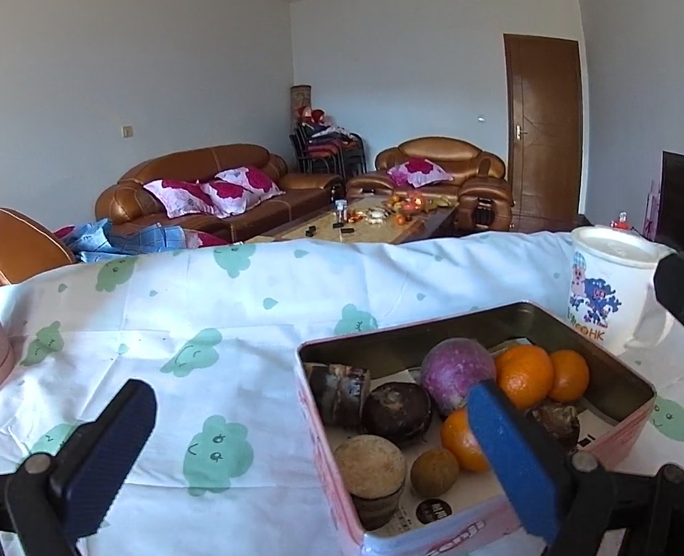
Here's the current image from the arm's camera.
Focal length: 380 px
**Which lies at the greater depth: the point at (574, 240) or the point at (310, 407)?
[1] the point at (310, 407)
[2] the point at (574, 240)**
2

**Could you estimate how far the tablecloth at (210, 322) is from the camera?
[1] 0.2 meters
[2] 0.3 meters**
2

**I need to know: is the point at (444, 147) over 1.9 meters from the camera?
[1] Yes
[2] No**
1

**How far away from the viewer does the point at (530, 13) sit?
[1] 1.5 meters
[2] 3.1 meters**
2

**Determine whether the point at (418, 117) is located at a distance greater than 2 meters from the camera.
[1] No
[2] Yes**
2

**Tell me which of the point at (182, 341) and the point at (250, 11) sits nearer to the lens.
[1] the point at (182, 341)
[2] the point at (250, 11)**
1

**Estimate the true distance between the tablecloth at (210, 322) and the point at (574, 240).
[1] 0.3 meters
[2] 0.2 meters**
1

